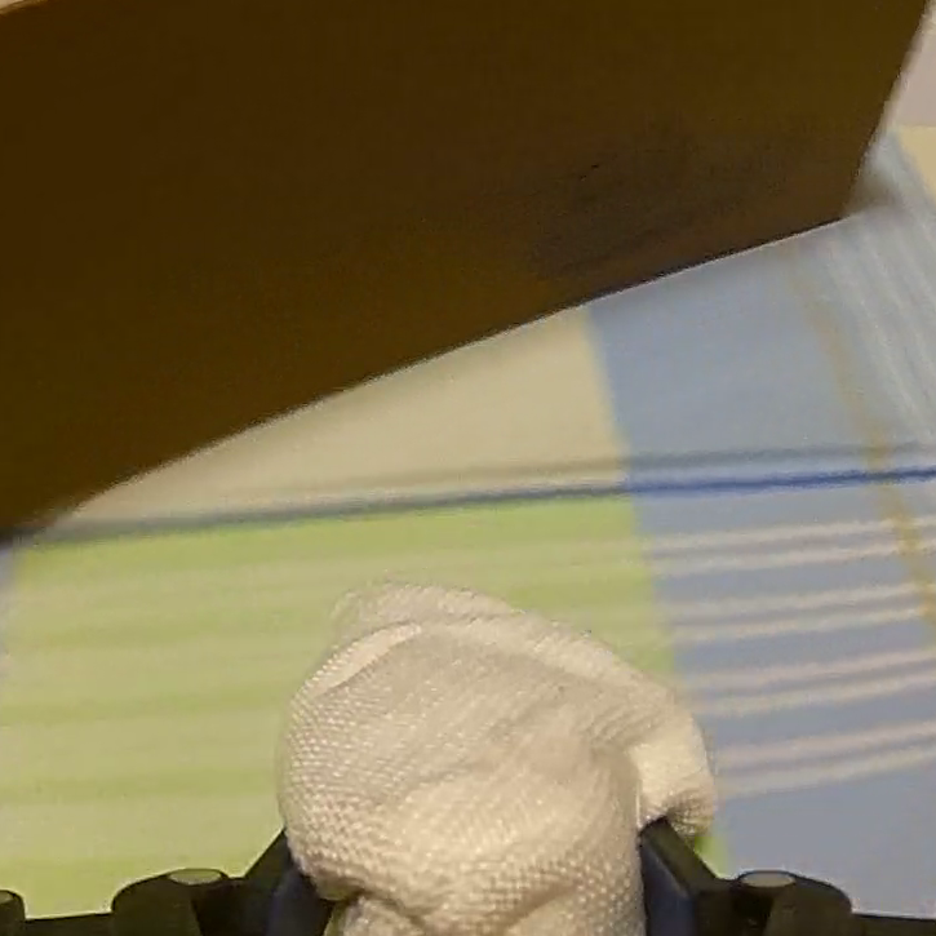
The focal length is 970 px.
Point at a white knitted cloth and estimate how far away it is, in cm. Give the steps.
Position in the image: (477, 764)
Opposite edges: (281, 803), (637, 870)
Size in the image = sqrt((637 - 281)^2 + (870 - 803)^2) = 362 px
Actual size: about 4.9 cm
Distance = focal length * actual size / size in the image = 970 * 4.9 / 362 = 13.1 cm
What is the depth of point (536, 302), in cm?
24.6
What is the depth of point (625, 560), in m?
0.22
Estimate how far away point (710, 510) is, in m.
0.23
